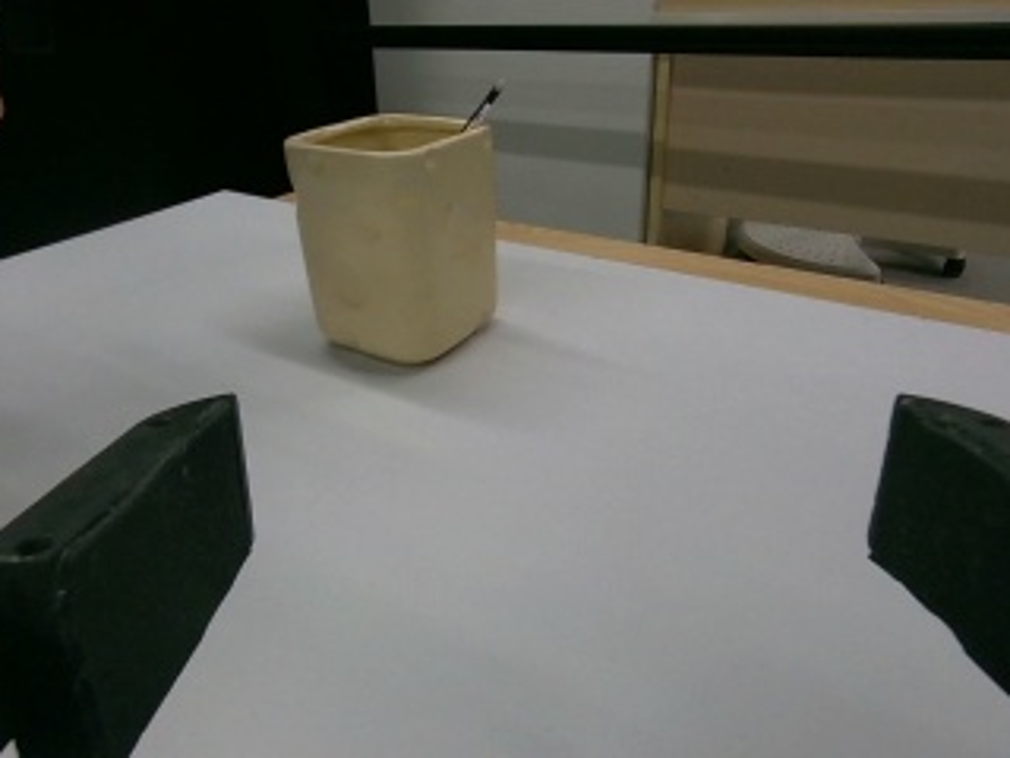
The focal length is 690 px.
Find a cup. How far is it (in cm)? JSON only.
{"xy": [396, 238], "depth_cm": 31.2}
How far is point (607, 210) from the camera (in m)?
1.600
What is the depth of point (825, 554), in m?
0.232
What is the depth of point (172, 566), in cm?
7.2
